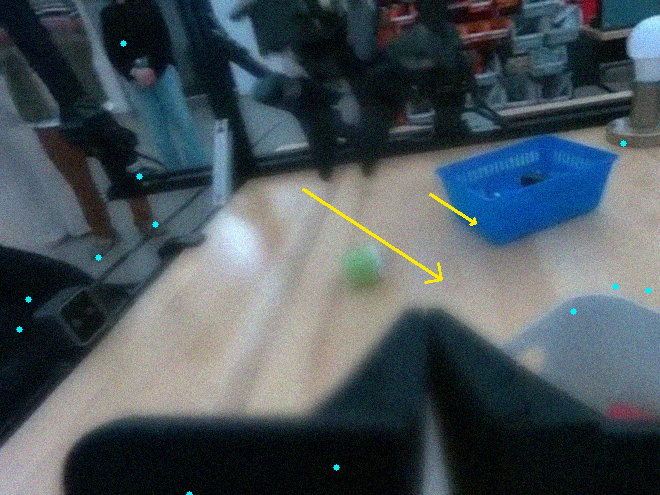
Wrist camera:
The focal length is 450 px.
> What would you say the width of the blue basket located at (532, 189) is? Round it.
7 in.
